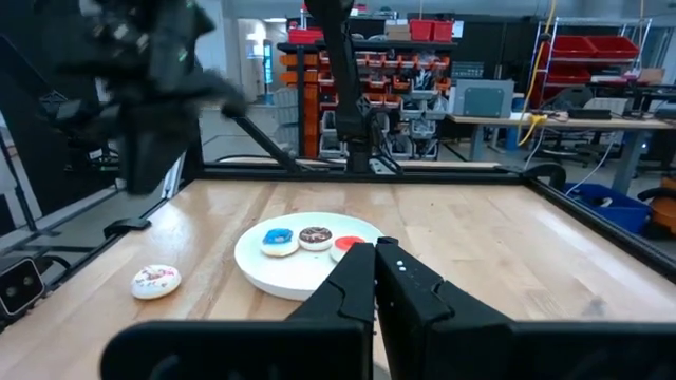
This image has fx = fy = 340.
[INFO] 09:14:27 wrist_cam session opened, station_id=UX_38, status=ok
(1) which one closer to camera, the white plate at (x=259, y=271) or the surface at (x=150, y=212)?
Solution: The white plate at (x=259, y=271)
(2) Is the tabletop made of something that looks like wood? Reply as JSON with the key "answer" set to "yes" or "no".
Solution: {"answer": "yes"}
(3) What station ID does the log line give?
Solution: UX_38
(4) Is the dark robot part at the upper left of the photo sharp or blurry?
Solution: The dark robot part at the upper left is blurry.
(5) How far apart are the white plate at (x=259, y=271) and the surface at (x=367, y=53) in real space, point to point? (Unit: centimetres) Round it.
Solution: Approx. 189 centimetres
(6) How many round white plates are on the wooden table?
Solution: There is one round white plate on the table.
